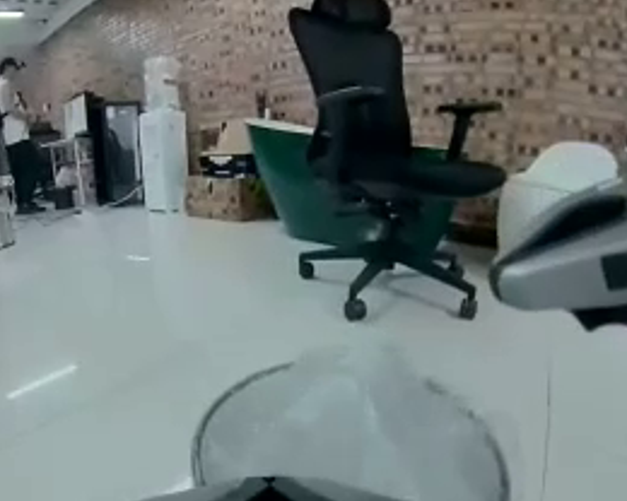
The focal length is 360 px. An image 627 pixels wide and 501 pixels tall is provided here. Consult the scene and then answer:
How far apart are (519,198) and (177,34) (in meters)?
3.081

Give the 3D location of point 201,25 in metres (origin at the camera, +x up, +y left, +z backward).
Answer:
(1.930, 0.892, -2.798)

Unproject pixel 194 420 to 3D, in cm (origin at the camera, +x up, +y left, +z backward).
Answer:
(-31.3, 22.0, -60.1)

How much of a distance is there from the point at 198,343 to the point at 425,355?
578 mm

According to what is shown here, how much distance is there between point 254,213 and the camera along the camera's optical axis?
2550 mm

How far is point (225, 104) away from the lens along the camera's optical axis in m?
2.847

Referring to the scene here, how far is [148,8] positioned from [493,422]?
4123 millimetres

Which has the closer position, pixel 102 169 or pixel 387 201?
pixel 387 201

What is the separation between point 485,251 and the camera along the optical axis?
197.1 cm

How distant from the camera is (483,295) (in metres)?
1.303

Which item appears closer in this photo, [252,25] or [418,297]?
[418,297]

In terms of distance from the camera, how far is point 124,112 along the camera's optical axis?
3156mm

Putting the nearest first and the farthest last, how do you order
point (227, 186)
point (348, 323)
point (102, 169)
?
1. point (348, 323)
2. point (227, 186)
3. point (102, 169)

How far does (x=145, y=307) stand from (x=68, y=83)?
473.7 cm

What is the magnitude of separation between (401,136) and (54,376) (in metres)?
1.382

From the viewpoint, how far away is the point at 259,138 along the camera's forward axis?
193.2 centimetres

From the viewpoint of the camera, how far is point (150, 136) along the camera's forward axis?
9.137ft

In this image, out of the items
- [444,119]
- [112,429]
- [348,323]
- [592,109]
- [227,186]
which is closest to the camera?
[112,429]

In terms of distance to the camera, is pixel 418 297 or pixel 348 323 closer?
pixel 348 323

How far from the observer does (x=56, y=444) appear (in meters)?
0.491

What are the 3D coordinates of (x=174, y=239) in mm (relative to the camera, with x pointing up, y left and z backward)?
(75, 786, -1987)

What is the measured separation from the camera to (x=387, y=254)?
1260 millimetres

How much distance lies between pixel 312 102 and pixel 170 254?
1455 mm
